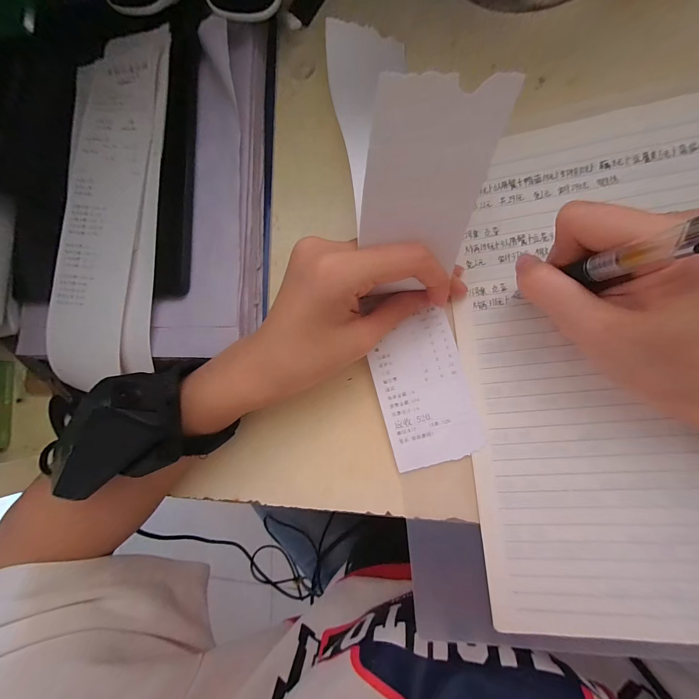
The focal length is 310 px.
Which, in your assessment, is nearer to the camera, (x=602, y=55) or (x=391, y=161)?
(x=391, y=161)

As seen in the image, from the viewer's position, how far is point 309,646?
0.822 ft

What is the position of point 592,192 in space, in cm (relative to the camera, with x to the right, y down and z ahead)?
(14.2, -9.2, 18.3)

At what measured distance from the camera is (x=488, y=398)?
187 millimetres

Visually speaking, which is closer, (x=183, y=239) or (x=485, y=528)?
(x=485, y=528)

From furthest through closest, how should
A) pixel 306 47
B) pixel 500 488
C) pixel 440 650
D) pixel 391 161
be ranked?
pixel 306 47 > pixel 440 650 > pixel 500 488 > pixel 391 161

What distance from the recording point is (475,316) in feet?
0.633

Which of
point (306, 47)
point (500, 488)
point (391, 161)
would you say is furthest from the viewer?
point (306, 47)

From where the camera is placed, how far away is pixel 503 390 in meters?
0.186

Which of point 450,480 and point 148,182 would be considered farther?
point 148,182

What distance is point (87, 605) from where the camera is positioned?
185 millimetres

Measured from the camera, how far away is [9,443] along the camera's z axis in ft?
0.844

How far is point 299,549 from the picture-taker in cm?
48.7

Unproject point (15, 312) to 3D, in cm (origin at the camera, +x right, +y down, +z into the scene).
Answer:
(-26.2, -2.9, 24.5)

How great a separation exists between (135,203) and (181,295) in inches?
2.79

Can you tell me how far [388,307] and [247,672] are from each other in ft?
0.881

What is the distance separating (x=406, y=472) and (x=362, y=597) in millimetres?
187

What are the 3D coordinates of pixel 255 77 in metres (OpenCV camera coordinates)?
(-0.067, -0.195, 0.224)

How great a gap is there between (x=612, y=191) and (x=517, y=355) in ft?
0.356

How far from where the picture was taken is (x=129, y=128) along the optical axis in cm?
22.2

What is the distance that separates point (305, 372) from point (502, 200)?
16.1cm

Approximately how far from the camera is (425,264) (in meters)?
0.151

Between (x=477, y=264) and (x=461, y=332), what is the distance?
4.4cm
